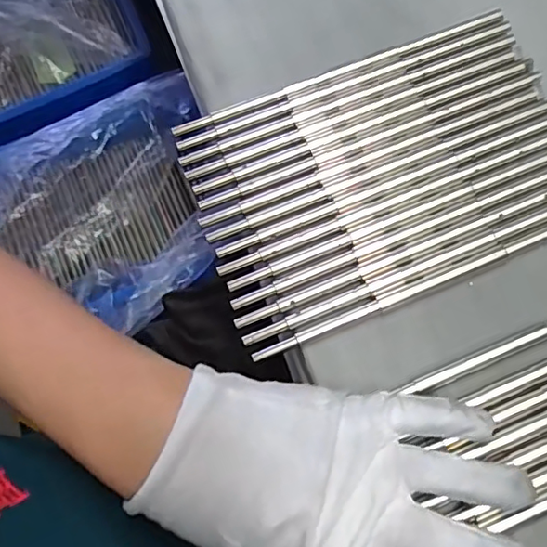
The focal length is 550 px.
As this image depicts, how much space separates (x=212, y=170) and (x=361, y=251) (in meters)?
0.10

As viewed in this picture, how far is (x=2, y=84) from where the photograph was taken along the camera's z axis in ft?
3.06

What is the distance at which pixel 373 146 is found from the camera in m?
0.31

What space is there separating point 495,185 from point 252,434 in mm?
185

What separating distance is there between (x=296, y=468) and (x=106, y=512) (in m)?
0.07

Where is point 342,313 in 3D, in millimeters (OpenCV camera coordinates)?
(37, 20, 286)

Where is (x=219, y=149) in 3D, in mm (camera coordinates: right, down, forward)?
(-29, -72, 321)

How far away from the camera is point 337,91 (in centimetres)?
32.1

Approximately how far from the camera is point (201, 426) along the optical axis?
0.743 feet

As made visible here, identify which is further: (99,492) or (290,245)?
(290,245)

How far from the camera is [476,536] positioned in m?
0.24

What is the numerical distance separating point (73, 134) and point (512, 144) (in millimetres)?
680

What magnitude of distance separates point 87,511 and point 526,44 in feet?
1.09

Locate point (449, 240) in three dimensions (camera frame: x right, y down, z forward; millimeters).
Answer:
(95, -18, 287)

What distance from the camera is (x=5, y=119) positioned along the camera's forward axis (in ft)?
2.94

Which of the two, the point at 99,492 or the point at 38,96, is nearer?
the point at 99,492

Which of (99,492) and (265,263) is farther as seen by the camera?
(265,263)

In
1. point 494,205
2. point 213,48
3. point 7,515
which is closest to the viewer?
point 7,515

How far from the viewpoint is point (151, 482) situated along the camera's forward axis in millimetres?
220

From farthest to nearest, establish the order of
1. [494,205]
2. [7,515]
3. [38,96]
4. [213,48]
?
[38,96], [213,48], [494,205], [7,515]

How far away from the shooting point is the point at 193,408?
22.9cm

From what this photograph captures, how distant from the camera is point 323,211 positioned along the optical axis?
302mm

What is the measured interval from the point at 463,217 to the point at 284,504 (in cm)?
16.9
